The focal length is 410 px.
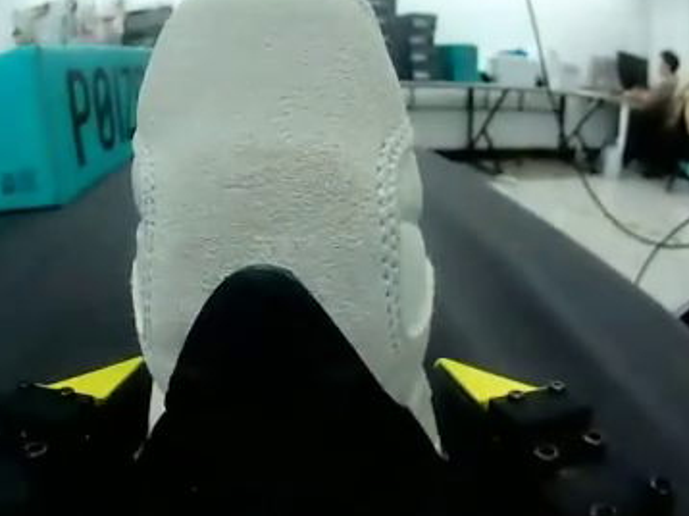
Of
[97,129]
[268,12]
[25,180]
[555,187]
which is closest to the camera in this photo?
[268,12]

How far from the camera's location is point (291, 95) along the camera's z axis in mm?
72

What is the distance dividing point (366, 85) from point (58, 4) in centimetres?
372.3

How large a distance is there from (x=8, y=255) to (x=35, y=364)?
0.15 meters

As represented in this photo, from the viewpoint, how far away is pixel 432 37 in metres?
2.52

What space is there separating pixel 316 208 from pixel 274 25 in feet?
0.12

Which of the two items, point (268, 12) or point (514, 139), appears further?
point (514, 139)

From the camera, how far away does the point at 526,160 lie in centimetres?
334.3

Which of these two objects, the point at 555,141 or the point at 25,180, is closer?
the point at 25,180

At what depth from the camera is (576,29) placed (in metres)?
2.93

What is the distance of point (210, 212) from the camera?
7.3cm

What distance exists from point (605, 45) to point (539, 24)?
0.92 m

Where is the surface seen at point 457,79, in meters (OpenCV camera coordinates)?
(0.852, -1.263, 2.683)

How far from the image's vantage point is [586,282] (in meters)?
0.20

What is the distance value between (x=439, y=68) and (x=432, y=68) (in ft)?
0.28

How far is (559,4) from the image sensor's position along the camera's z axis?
2808mm

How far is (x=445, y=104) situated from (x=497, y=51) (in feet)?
2.18

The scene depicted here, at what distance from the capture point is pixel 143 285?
0.257 feet

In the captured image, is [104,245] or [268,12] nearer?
[268,12]

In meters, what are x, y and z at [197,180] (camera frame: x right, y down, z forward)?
(-0.028, -0.015, 0.072)

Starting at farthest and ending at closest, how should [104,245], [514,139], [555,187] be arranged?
[514,139] → [555,187] → [104,245]

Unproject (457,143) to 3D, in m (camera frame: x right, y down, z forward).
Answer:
(0.999, -0.970, 3.356)

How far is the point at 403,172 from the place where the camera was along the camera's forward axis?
8.2 centimetres
